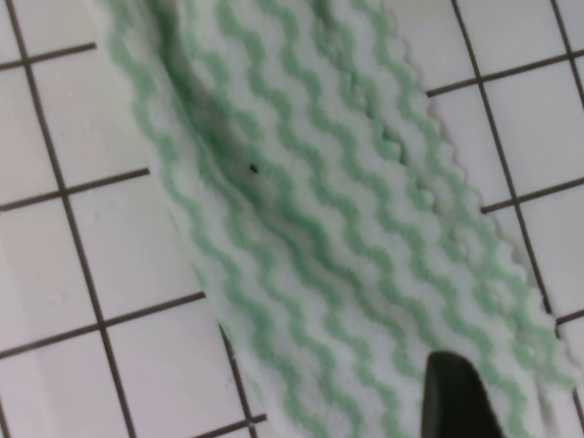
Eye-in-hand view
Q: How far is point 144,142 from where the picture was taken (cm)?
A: Roughly 21.9 centimetres from the viewpoint.
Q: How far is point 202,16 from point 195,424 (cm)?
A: I'd say 14.4 centimetres.
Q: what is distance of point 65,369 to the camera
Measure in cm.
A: Around 21.2 centimetres.
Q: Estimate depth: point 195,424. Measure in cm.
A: Point 195,424 sits about 21.6 centimetres away.
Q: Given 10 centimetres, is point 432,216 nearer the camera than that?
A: no
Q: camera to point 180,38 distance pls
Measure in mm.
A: The depth is 223 millimetres.
